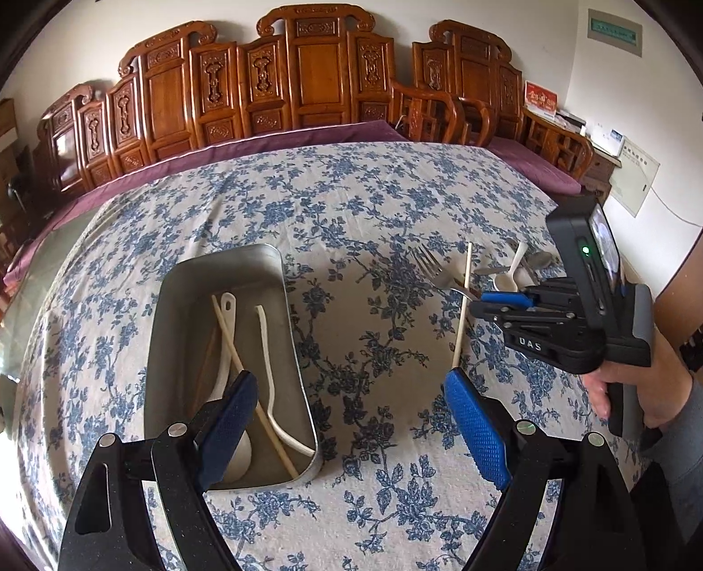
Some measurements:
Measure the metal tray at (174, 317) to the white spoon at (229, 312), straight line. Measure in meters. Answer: 0.057 m
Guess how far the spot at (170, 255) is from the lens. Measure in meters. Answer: 0.324 m
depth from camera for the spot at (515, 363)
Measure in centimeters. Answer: 22.6 cm
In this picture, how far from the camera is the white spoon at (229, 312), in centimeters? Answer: 24.4 cm
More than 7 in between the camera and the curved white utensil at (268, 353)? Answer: yes
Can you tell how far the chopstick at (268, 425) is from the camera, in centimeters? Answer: 18.8 cm
